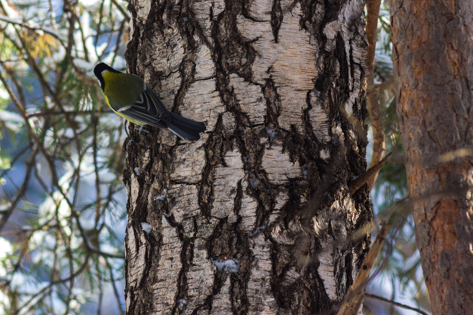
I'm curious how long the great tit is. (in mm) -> 130mm
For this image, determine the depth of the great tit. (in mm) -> 705mm
